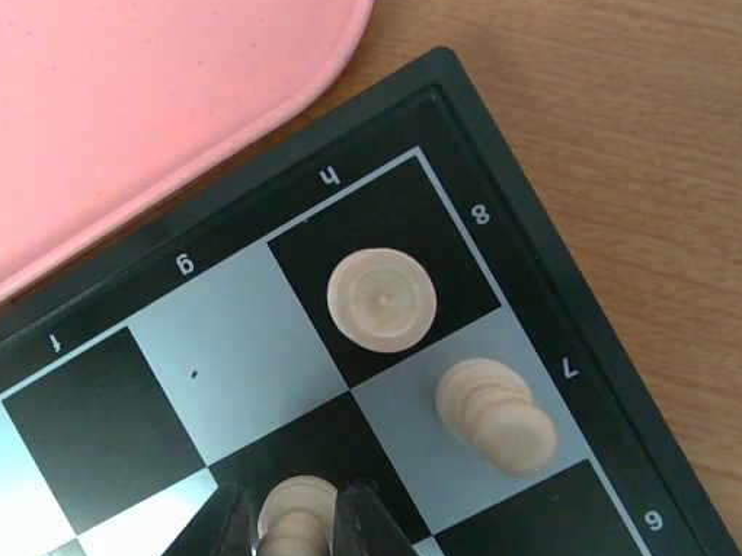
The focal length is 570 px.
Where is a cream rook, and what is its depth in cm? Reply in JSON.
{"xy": [379, 297], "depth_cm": 7.5}
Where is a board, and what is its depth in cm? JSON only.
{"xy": [104, 421], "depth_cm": 11.2}
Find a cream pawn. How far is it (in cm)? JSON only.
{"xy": [294, 552], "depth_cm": 8.4}
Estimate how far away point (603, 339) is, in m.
0.102
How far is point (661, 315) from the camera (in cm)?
11.5
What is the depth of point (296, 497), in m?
0.104
